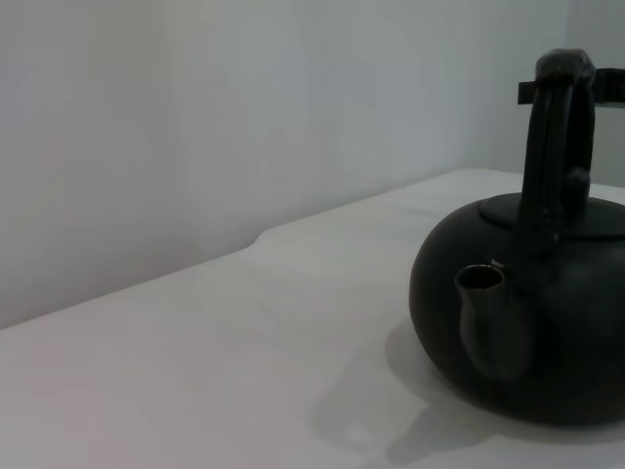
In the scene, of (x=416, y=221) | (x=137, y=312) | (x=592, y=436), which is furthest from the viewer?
(x=416, y=221)

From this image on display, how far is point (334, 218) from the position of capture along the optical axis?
664 mm

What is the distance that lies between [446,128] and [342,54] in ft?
0.756

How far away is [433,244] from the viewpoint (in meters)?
0.348

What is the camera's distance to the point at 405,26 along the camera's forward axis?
691 millimetres

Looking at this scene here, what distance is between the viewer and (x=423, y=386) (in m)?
0.355

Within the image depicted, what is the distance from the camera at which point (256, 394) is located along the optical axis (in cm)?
35.2

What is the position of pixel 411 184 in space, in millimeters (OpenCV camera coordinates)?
(140, -70, 788)

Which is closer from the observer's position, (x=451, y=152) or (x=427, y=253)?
(x=427, y=253)

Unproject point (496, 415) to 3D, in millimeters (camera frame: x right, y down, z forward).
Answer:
(104, 98, 327)

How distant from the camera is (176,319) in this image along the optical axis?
0.441 metres

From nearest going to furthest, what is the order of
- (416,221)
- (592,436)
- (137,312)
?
(592,436)
(137,312)
(416,221)

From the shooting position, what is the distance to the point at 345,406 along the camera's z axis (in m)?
0.339

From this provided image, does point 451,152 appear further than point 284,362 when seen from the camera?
Yes

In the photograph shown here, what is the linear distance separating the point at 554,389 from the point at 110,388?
24.7 cm

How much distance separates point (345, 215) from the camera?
675 millimetres

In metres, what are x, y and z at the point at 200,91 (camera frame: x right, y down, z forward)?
(-0.093, -0.129, 0.527)

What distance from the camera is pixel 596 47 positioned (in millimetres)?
917

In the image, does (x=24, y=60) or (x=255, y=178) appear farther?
(x=255, y=178)

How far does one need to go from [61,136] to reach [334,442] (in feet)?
1.007

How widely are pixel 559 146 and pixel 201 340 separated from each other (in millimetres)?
258

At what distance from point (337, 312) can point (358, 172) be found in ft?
0.959

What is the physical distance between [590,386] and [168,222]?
1.226 feet
